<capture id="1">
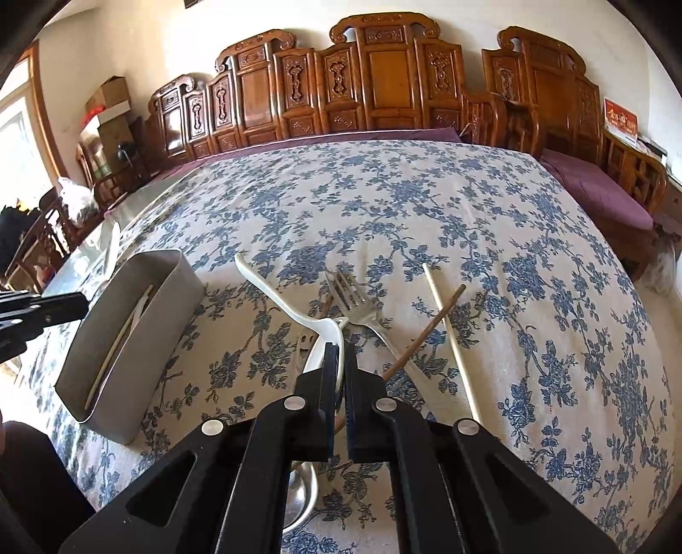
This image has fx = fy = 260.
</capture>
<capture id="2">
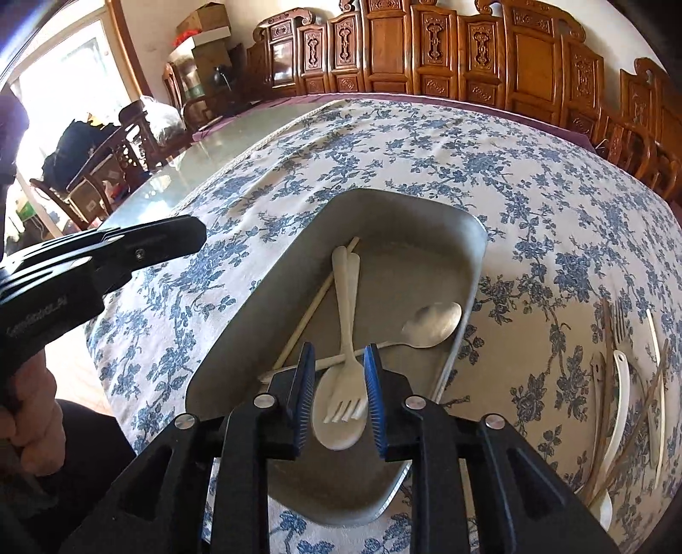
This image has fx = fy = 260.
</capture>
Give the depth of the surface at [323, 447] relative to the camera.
144 millimetres.

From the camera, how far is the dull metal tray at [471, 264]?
185 millimetres.

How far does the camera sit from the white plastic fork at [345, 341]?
179 millimetres.

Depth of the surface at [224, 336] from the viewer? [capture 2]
142 millimetres.

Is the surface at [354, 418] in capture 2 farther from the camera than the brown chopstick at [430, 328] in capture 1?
No.

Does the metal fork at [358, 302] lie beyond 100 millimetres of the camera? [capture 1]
Yes.

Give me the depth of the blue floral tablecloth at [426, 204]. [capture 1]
327 millimetres.

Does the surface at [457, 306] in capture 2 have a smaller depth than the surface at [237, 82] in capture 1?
Yes.

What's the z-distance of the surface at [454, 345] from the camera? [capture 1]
180 millimetres.

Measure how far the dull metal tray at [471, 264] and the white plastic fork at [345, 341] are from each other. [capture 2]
112 millimetres.

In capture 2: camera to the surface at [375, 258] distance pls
225 millimetres.

